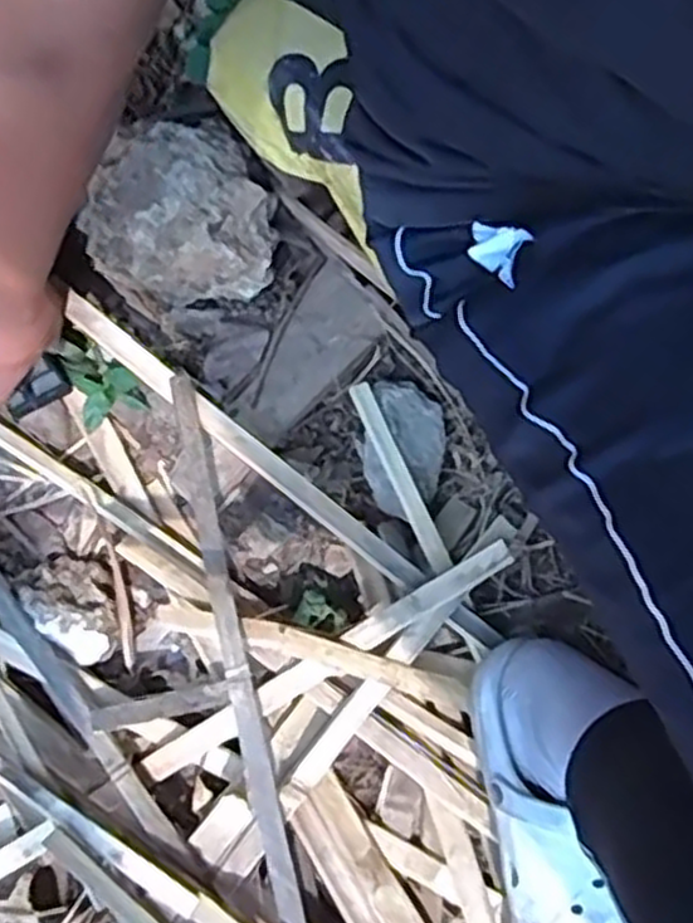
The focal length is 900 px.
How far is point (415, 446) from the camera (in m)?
0.738
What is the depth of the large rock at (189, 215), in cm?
72.9
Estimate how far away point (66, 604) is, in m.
0.715
